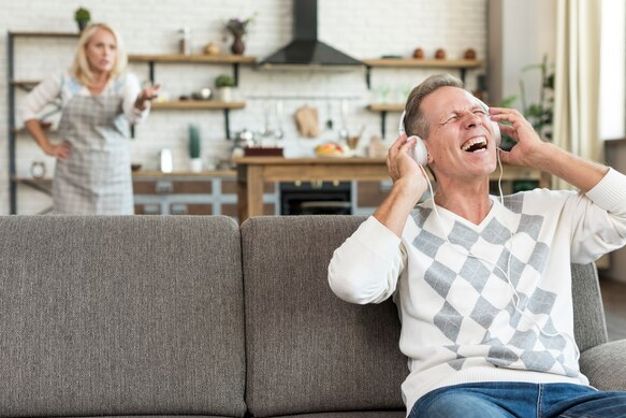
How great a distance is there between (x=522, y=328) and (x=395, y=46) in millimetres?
6606

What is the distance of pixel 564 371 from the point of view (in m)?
1.72

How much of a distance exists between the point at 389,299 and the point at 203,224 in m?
0.46

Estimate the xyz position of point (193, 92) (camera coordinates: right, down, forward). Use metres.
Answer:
(-1.04, -1.02, 7.73)

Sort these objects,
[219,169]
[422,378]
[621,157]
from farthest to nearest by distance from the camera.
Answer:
1. [219,169]
2. [621,157]
3. [422,378]

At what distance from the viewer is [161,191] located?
7218 millimetres

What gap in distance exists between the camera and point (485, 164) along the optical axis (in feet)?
6.23

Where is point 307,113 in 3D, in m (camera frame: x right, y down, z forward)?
(-0.05, -0.87, 8.01)

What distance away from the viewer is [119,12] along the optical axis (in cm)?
766

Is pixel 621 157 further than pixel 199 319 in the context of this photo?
Yes

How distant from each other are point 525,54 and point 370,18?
1.43 meters

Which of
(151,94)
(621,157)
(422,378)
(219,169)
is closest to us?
(422,378)

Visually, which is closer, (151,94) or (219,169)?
(151,94)

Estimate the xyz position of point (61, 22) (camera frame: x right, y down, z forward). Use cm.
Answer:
(-216, -160, 759)

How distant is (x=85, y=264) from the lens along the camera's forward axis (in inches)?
76.3

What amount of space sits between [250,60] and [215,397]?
20.0 ft

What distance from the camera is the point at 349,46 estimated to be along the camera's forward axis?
8088mm

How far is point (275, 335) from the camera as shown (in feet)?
6.32

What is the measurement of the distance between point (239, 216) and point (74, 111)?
5.41 ft

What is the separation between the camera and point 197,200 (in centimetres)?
725

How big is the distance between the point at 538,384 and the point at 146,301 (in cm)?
84

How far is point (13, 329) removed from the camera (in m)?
1.88

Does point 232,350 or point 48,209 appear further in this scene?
point 48,209
